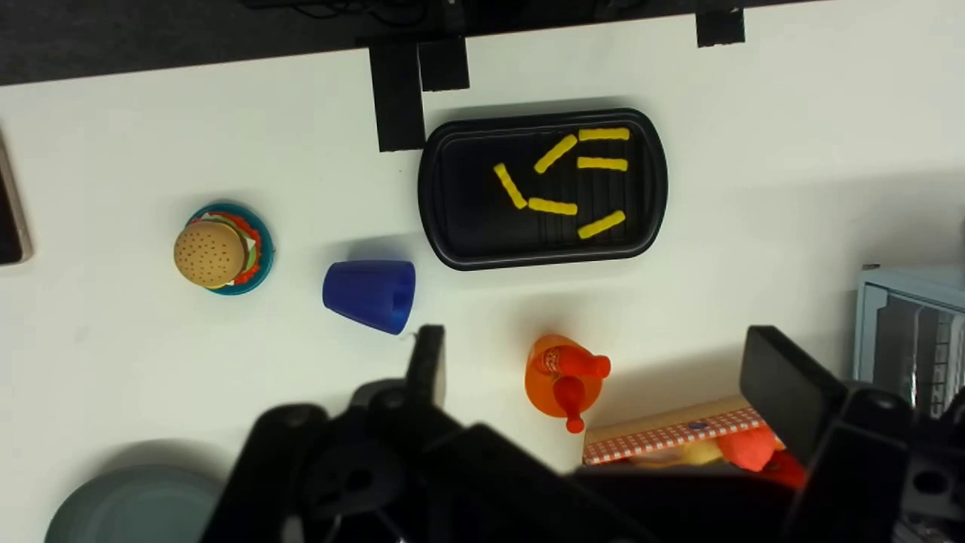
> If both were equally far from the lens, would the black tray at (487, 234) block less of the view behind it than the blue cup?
No
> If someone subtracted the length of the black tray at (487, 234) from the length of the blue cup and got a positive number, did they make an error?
Yes
